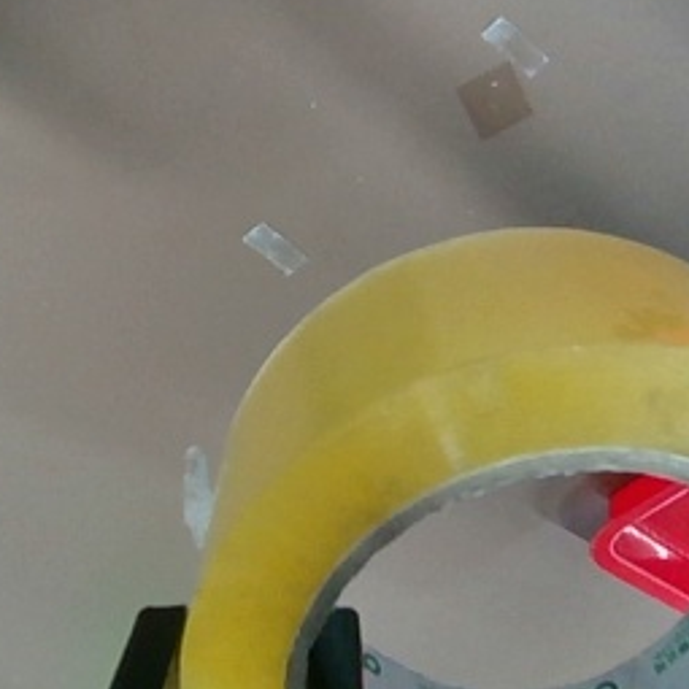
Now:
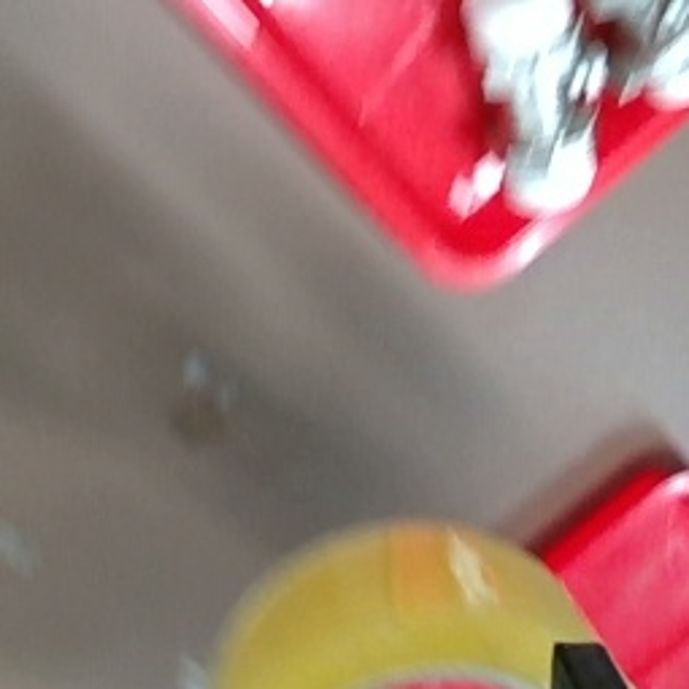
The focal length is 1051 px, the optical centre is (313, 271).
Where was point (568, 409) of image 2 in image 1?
out of view
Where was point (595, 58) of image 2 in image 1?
out of view
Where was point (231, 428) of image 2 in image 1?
[532, 114]
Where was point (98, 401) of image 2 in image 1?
[375, 66]
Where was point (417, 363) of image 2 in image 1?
out of view
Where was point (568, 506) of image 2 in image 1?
out of view
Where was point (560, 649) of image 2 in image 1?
on the gripper
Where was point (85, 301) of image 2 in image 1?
out of view
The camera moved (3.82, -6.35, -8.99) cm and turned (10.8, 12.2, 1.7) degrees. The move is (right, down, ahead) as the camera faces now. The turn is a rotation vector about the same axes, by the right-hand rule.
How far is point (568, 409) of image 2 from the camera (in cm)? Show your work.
Same point in image 1: out of view, so can't triangulate
Depth ≈ 63.3 cm
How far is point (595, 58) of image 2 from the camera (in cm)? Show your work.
Same point in image 1: out of view, so can't triangulate
Depth ≈ 45.9 cm
